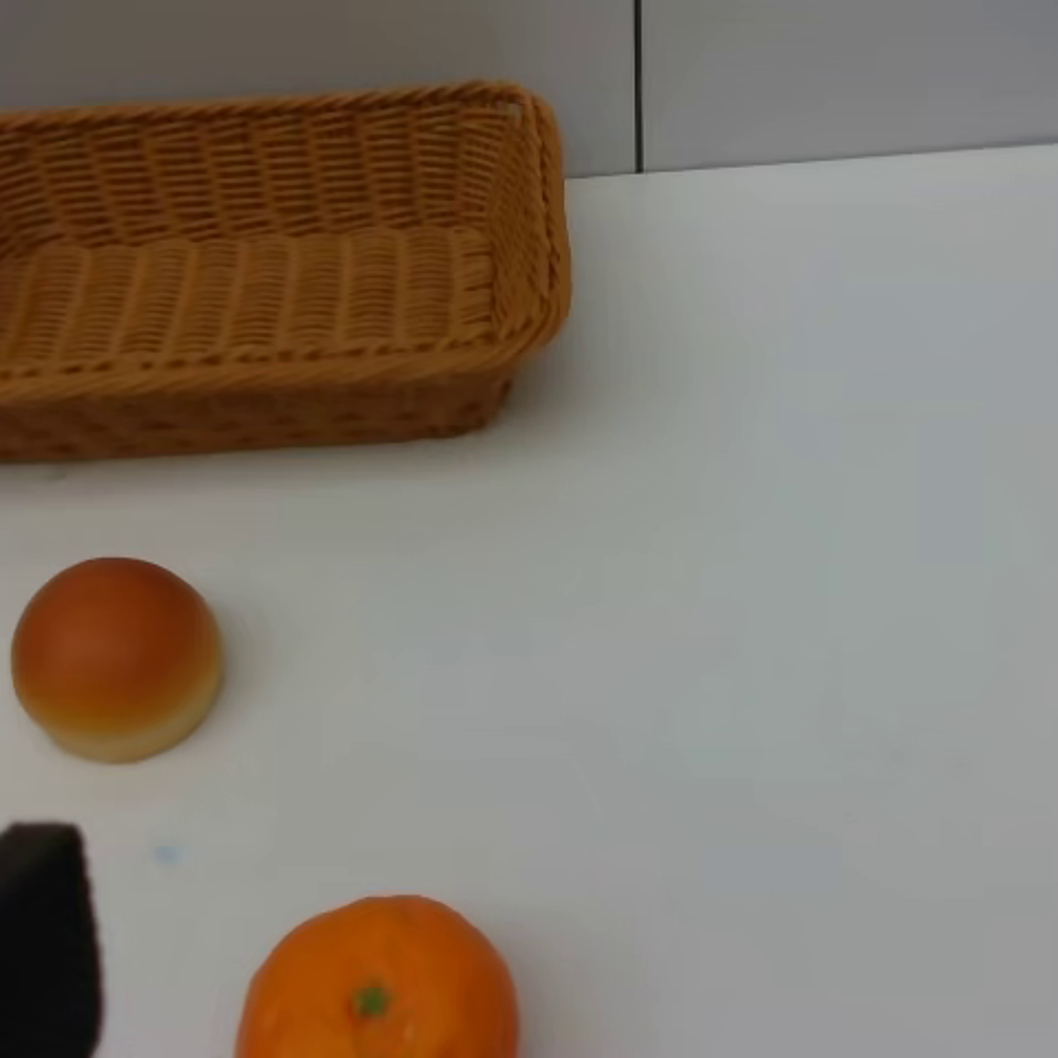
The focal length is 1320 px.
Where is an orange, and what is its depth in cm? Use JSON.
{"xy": [380, 979], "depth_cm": 32.3}
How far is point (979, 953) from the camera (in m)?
0.39
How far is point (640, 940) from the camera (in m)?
0.40
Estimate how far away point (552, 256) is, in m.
0.53
